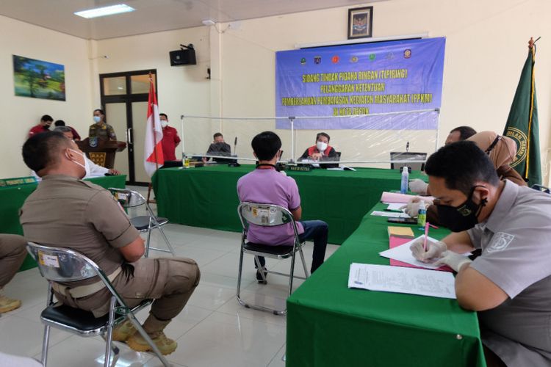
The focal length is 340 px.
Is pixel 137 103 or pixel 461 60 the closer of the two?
pixel 461 60

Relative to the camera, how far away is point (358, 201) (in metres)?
3.27

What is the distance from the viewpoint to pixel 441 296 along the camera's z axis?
2.96ft

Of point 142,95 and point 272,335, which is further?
point 142,95

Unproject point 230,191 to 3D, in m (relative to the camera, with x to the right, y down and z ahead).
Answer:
(-0.50, 0.09, 3.78)

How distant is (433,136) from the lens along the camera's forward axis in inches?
193

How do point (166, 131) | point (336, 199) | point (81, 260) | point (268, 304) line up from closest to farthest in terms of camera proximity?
point (81, 260)
point (268, 304)
point (336, 199)
point (166, 131)

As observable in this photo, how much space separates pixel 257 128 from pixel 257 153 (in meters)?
3.77

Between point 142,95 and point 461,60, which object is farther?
point 142,95

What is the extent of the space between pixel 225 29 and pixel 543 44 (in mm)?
4669

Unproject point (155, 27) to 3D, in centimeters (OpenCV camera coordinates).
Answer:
(-223, -290, 631)

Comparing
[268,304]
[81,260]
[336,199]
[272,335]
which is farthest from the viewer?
[336,199]

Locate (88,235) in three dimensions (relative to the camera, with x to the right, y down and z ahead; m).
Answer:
(-0.68, 0.19, 1.24)

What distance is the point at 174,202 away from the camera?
417 centimetres

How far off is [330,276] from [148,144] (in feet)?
13.0

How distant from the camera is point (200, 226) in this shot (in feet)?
13.3

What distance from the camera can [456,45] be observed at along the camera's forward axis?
4.68 meters

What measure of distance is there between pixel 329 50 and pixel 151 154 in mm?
3084

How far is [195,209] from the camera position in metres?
4.03

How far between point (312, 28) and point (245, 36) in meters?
1.18

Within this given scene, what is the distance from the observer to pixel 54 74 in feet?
21.3

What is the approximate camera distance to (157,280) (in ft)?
4.69

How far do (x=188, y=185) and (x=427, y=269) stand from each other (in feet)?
10.8
